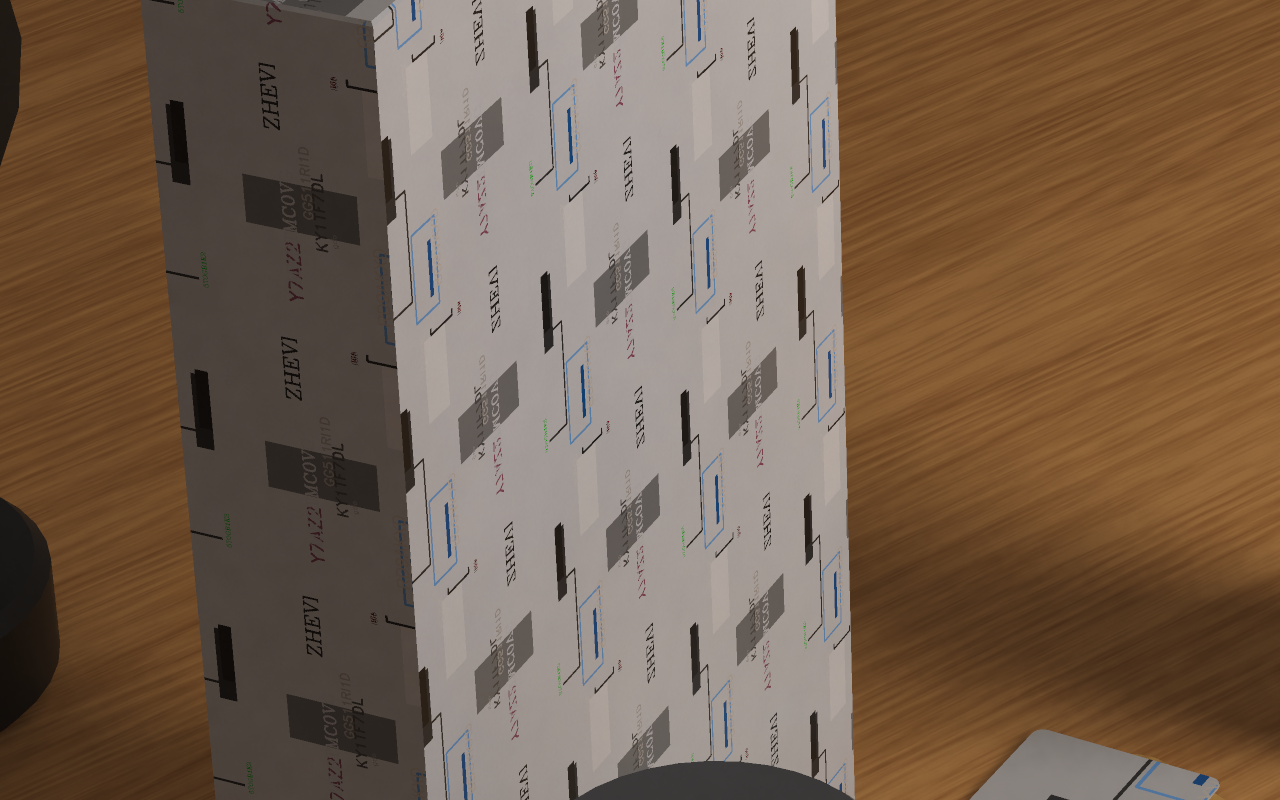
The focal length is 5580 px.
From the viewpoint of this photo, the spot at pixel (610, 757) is 1.29 m away.
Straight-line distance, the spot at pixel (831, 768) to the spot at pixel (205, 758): 0.17 m.
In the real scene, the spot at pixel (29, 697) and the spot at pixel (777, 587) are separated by 0.24 m, point to point.
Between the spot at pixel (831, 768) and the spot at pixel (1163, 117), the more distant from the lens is the spot at pixel (1163, 117).
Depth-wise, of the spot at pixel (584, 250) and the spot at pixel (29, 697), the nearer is the spot at pixel (584, 250).
